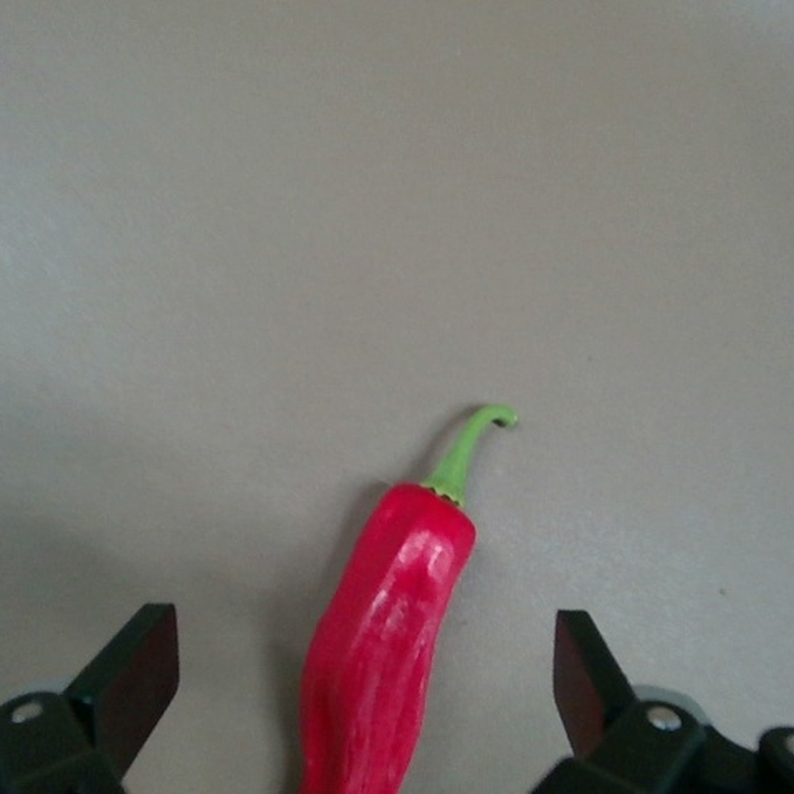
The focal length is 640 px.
(1) Report the distance the red chili pepper at <366, 670> lies ahead of the fingertips along the gripper's heading. Give it in centimetres.
Solution: 2.5 cm
(2) In gripper terms, how much left/right and up/down until the tool tip points at the red chili pepper at <366, 670>? Give it in centimetres.
Solution: left: 0.2 cm, down: 2.0 cm
